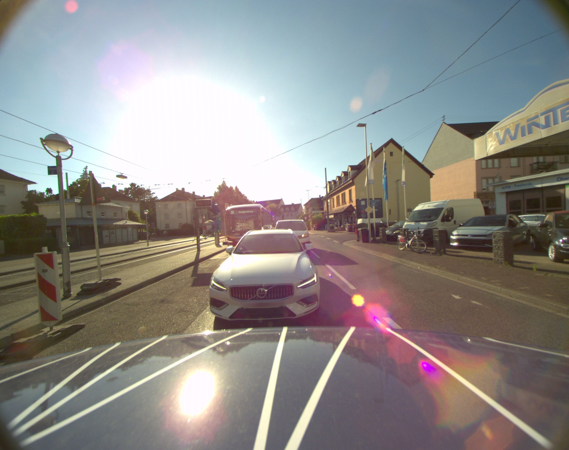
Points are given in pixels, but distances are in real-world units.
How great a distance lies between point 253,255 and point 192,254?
333 inches

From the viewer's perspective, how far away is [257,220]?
14.3 meters

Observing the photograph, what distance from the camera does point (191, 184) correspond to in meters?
15.9

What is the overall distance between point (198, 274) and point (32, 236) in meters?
23.8

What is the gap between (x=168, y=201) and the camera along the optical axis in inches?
2304

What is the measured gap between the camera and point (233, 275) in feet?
10.8

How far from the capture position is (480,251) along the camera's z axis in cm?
898

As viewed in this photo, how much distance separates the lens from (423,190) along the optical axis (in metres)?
29.1

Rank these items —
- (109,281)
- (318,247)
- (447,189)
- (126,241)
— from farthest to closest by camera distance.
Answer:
(447,189) → (126,241) → (318,247) → (109,281)

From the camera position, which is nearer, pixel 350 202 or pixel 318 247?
pixel 318 247

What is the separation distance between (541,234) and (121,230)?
3859 cm

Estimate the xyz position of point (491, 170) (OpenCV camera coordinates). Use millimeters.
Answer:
(29935, -8251, 29106)

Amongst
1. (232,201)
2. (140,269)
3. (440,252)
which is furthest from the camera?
(232,201)

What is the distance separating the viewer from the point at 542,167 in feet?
95.3

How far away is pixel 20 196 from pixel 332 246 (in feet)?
156

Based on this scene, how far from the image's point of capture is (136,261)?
38.1 feet

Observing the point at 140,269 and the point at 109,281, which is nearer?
the point at 109,281

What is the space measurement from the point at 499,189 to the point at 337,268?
1884cm

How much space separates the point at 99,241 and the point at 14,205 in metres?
18.6

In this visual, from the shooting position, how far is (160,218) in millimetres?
58817

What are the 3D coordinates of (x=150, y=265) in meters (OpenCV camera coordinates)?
(-6.78, 1.92, 10.06)

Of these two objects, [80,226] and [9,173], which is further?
[9,173]

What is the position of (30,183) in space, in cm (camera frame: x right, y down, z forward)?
(-4061, -690, 3180)
